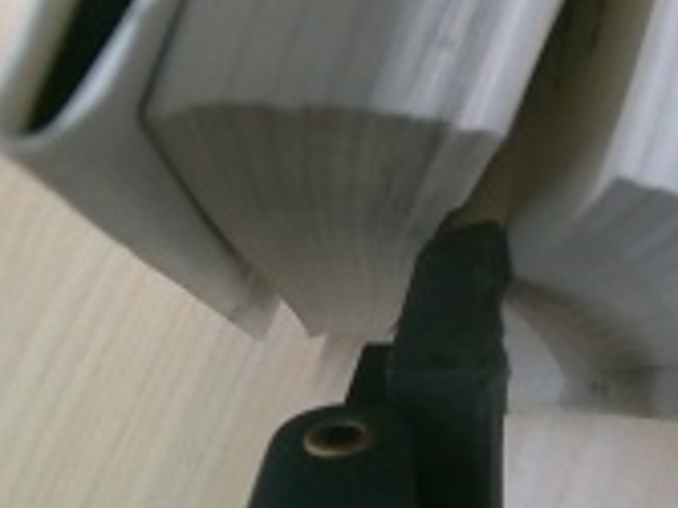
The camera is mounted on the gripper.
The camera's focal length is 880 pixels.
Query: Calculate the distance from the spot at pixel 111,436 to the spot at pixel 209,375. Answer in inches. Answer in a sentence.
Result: It's about 1.5 in.
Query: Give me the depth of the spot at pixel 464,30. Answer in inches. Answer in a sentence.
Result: I'd estimate 2.4 in.
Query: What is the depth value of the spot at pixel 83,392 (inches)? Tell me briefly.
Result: About 11.8 in.
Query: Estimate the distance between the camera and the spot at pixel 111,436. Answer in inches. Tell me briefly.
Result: Close to 11.4 in.
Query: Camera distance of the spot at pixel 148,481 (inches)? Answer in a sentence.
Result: It's 11.0 in away.
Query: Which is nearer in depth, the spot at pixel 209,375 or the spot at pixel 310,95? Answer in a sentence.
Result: It looks like the spot at pixel 310,95 is nearer.
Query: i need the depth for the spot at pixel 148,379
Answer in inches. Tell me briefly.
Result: Around 11.4 in.
